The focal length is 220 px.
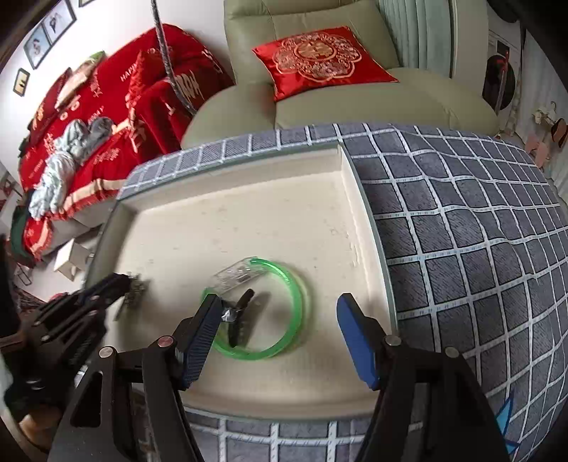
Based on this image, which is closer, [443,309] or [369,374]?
[369,374]

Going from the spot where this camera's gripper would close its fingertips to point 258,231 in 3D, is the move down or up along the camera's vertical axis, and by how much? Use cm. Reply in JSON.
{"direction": "up", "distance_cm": 4.6}

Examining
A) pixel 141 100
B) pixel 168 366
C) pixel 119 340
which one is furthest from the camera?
pixel 141 100

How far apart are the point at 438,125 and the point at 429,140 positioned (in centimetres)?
31.5

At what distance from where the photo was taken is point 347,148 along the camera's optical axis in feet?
0.769

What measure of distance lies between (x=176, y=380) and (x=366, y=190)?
206mm

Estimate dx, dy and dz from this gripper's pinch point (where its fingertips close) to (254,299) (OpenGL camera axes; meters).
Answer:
(-0.019, -0.007, -0.033)

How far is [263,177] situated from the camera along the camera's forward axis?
22.0 cm

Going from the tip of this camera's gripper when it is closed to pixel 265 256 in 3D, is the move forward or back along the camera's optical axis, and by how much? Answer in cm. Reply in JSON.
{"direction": "forward", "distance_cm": 5.1}

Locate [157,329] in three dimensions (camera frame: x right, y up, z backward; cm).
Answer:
(-10.9, -7.8, -16.4)

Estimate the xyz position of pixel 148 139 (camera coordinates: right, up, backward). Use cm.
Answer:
(-46.8, 37.4, -62.3)

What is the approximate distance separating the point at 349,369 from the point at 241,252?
0.127 m

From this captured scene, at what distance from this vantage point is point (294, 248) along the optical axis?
0.587 ft

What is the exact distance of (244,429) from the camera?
0.371ft

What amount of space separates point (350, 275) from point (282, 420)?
0.111 meters

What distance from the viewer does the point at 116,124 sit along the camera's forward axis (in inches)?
38.03

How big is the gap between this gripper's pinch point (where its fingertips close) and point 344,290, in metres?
0.052

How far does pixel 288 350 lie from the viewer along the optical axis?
13.8 centimetres

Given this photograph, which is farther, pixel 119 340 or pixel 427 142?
pixel 427 142

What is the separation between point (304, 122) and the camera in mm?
460

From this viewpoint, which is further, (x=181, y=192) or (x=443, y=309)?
(x=181, y=192)

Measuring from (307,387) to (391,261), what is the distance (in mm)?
112

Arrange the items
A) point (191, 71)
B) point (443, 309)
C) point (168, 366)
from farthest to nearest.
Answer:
point (191, 71) → point (443, 309) → point (168, 366)

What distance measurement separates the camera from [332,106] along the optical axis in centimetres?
47.6

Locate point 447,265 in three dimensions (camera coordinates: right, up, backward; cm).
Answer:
(13.9, -1.9, -14.0)

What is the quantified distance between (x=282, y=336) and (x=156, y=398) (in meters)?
0.107

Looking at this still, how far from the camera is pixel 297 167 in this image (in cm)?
20.9
